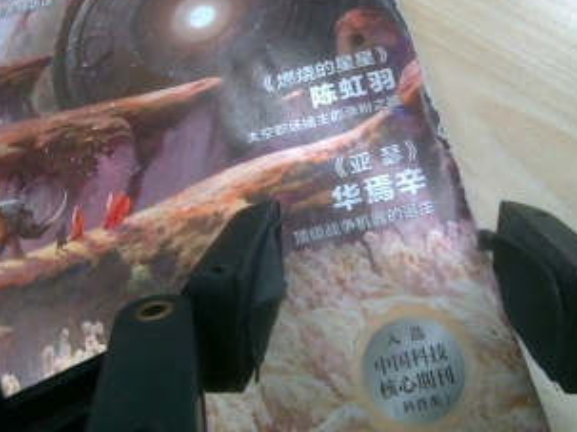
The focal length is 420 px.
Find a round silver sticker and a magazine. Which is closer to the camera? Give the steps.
Round silver sticker: at (414, 360), depth ≈ 8.6 cm
Magazine: at (166, 99), depth ≈ 13.0 cm
Depths: 8.6 < 13.0
Answer: round silver sticker
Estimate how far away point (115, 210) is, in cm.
11.9
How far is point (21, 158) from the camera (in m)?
0.128
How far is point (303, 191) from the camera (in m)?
0.116
